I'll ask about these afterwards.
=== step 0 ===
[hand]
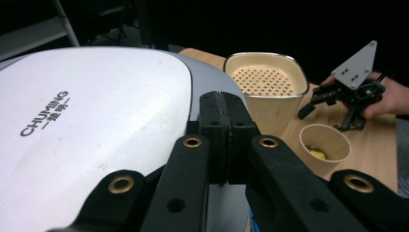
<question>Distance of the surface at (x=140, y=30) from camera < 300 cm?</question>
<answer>yep</answer>
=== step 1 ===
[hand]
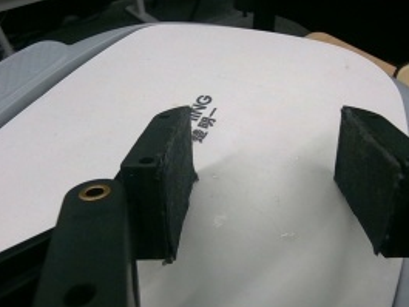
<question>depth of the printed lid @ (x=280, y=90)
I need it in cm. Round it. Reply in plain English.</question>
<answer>The printed lid @ (x=280, y=90) is at a depth of 14 cm.</answer>
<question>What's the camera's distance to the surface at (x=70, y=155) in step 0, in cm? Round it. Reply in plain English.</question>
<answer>Seen from the camera, the surface at (x=70, y=155) in step 0 lies at a depth of 10 cm.</answer>
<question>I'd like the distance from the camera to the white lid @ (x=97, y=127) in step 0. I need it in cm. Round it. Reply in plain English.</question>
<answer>The white lid @ (x=97, y=127) in step 0 has a depth from the camera of 12 cm.</answer>
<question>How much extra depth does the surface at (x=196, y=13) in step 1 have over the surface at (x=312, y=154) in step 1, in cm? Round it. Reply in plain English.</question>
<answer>The depth of the surface at (x=196, y=13) in step 1 exceeds that of the surface at (x=312, y=154) in step 1 by 194 cm.</answer>
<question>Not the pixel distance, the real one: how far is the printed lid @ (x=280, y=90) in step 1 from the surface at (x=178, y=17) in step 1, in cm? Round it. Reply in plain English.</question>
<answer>The straight-line distance between the printed lid @ (x=280, y=90) in step 1 and the surface at (x=178, y=17) in step 1 is 207 cm.</answer>
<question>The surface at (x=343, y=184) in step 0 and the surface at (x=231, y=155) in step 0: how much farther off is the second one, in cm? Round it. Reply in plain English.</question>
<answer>The extra depth of the surface at (x=231, y=155) in step 0 over the surface at (x=343, y=184) in step 0 is 3 cm.</answer>
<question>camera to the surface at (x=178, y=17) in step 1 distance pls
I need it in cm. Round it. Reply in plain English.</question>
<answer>Looking through the camera, the surface at (x=178, y=17) in step 1 is about 204 cm away.</answer>
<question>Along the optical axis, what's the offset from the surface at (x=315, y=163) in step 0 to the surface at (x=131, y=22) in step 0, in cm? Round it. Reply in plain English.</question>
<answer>Depth-wise, the surface at (x=131, y=22) in step 0 exceeds the surface at (x=315, y=163) in step 0 by 191 cm.</answer>
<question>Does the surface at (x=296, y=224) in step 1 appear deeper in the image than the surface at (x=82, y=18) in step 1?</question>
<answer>nope</answer>
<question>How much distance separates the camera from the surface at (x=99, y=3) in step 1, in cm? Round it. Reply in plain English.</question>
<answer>In camera coordinates, the surface at (x=99, y=3) in step 1 has a depth of 215 cm.</answer>
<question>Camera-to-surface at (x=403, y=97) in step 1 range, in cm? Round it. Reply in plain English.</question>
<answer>The camera sees the surface at (x=403, y=97) in step 1 at a depth of 13 cm.</answer>
